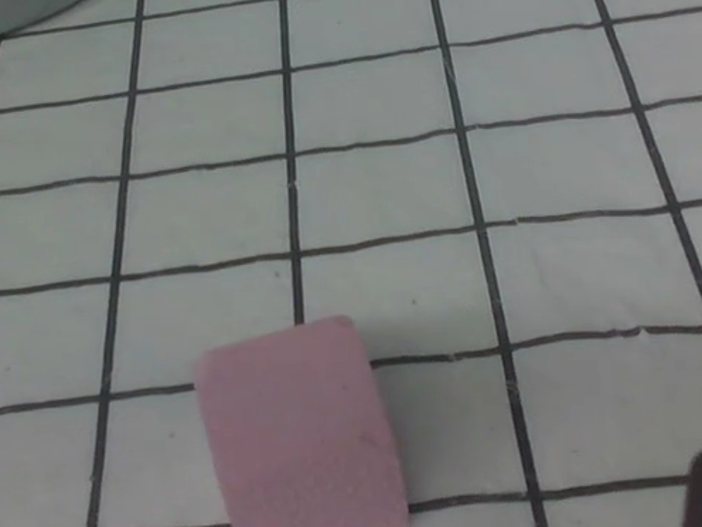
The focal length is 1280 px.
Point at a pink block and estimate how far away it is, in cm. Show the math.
Position in the image: (286, 391)
Opposite edges: (216, 469), (386, 420)
Size in pixels = √((386 - 216)² + (469 - 420)²) = 177 px
Physical size ≈ 3.4 cm
Depth = focal length · physical size / size in pixels = 1280 · 3.4 / 177 = 24.6 cm
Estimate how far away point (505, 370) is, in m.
0.297
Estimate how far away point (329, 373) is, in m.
0.256
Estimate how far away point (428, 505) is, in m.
0.274
